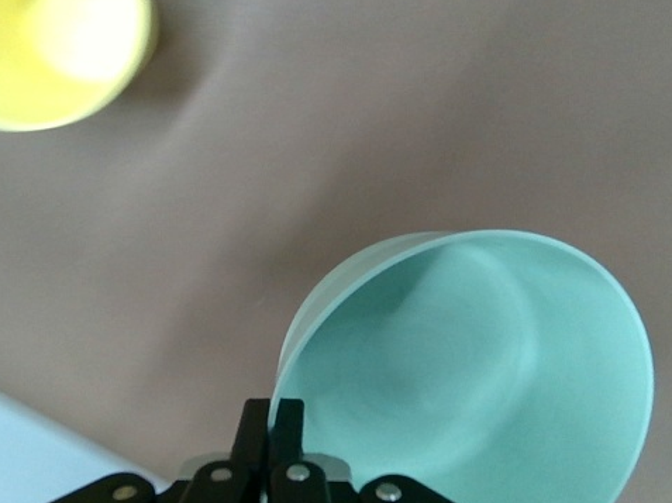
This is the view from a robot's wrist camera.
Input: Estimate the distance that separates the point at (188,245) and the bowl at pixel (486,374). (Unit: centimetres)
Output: 14.3 cm
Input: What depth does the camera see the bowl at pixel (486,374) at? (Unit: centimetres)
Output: 20.2 cm
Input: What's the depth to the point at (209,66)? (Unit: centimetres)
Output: 23.0 cm
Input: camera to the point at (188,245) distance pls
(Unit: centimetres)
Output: 25.6 cm
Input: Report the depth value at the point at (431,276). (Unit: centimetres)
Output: 19.4 cm
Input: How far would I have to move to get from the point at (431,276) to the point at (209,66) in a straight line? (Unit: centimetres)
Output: 13.0 cm
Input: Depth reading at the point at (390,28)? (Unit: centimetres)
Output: 23.5 cm
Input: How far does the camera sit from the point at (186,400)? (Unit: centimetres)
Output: 28.1 cm
